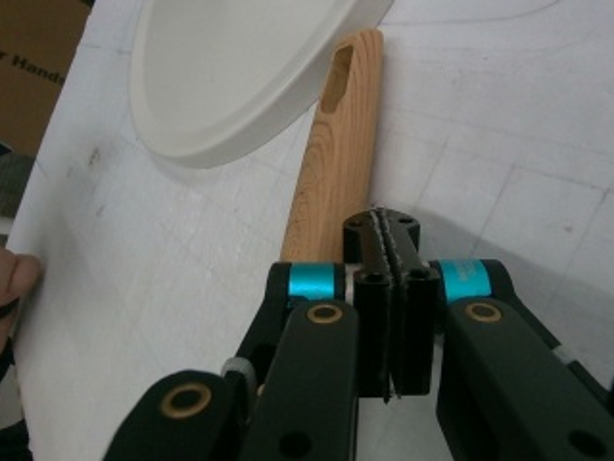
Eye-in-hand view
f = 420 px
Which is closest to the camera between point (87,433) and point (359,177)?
point (359,177)
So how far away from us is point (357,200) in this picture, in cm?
11.0 cm
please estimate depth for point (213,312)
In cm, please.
16.0 cm
